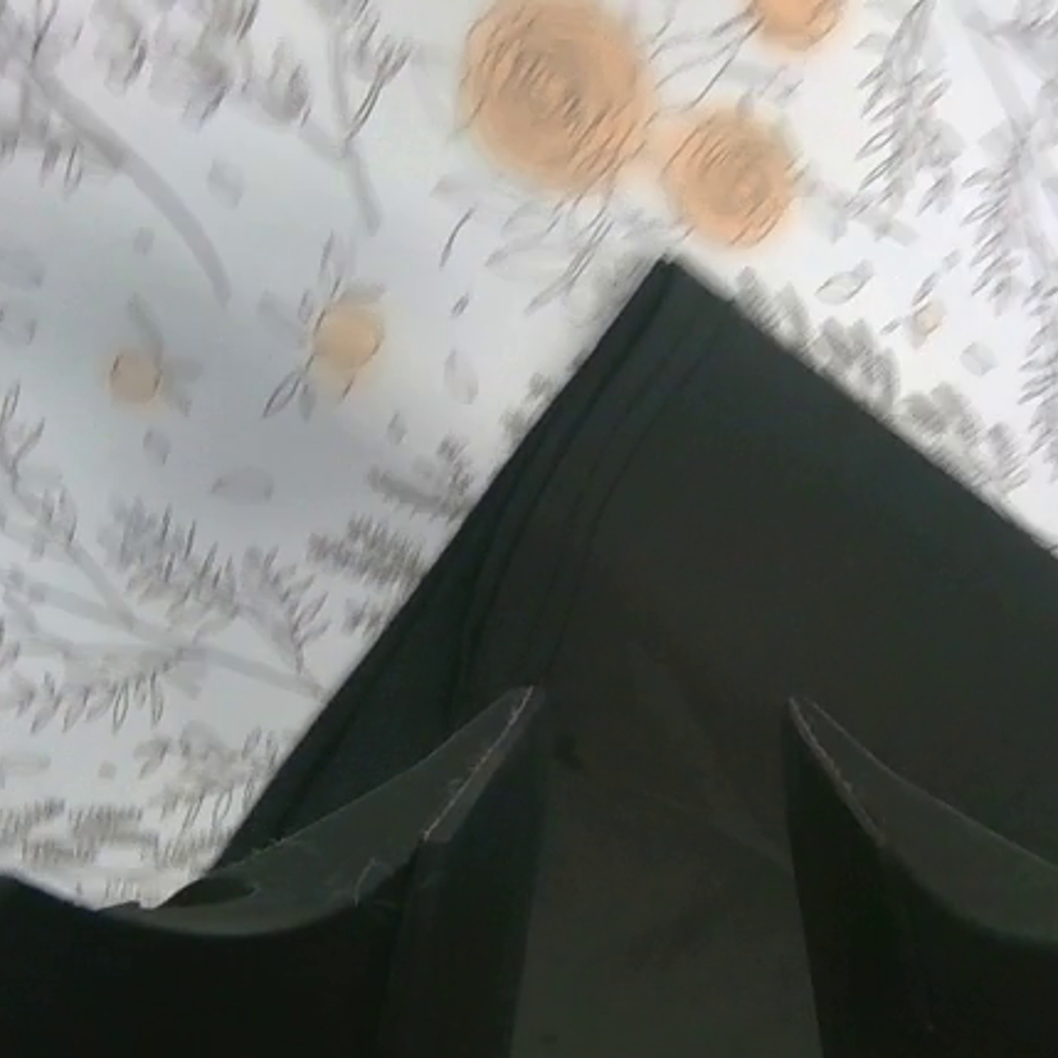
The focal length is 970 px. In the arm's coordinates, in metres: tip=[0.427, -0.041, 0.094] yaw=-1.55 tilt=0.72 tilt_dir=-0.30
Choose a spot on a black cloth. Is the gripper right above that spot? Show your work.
Black cloth: pixel (704, 543)
Spot straight below the gripper: (575, 615)
Offset right in the picture ≈ 0.029 m
Offset up in the picture ≈ 0.015 m
Picture right, in the arm's axes = (cos(yaw), sin(yaw)) = (cos(-1.55), sin(-1.55)) = (0.021, -1.000)
Picture up, in the arm's axes = (-sin(yaw), cos(yaw)) = (1.000, 0.021)
Move = offset right · picture right + offset up · picture up = 0.029 · (0.021, -1.000) + 0.015 · (1.000, 0.021) = (0.016, -0.029) m
Goal = tip + move = (0.427, -0.041) + (0.016, -0.029) = (0.443, -0.070) m
Length of the move = √(0.016² + (-0.029)²) = 0.033 m
Lined up (within 0.02 m)? 0.033 ≥ 0.02, so no
